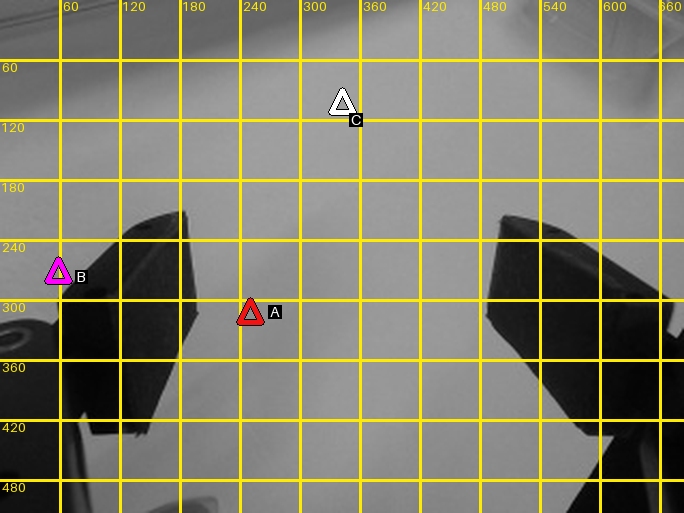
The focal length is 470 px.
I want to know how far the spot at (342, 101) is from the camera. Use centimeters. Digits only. 23.1
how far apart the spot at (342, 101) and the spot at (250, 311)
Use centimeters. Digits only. 12.2
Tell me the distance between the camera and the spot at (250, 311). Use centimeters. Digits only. 16.3
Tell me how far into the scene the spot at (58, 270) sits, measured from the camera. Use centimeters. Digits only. 14.7
